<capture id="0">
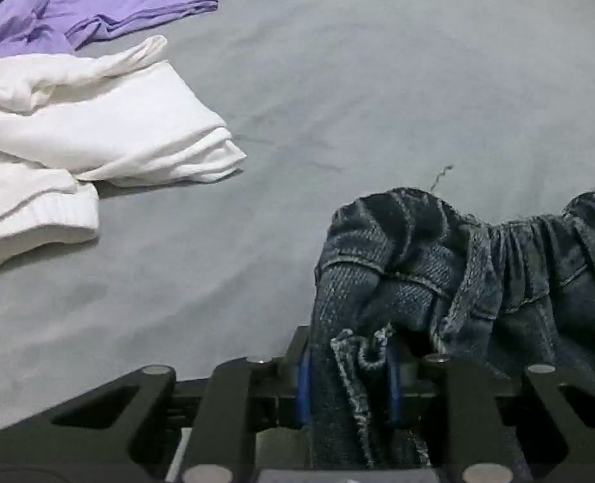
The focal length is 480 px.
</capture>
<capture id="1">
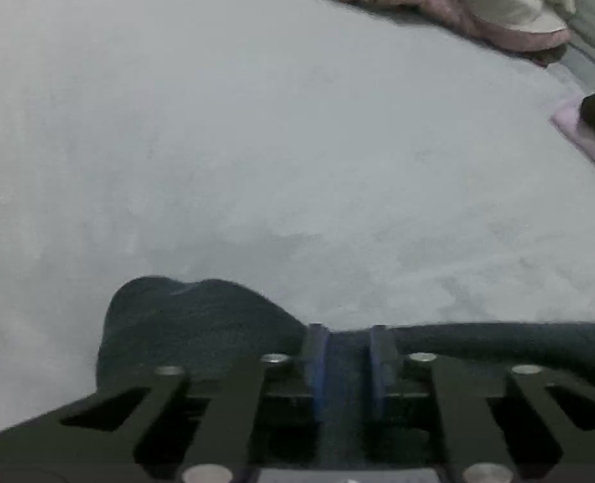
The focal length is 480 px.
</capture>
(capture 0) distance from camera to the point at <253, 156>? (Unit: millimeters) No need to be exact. 302 mm
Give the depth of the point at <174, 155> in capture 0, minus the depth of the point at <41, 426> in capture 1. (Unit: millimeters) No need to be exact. 198 mm
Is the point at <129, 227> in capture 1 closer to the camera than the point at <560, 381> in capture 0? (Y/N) N
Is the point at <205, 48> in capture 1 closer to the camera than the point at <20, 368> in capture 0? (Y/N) N
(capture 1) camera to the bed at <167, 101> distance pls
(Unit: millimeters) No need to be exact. 285 mm
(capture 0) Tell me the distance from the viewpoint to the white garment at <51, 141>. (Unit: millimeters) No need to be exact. 246 mm
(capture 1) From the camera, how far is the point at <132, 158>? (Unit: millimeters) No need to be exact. 243 mm
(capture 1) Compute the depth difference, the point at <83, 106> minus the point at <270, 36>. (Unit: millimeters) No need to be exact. -140 mm
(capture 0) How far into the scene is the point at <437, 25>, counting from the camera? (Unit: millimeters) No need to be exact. 493 mm
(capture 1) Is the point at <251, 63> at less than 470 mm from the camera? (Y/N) Y
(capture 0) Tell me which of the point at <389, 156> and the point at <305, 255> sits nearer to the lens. the point at <305, 255>
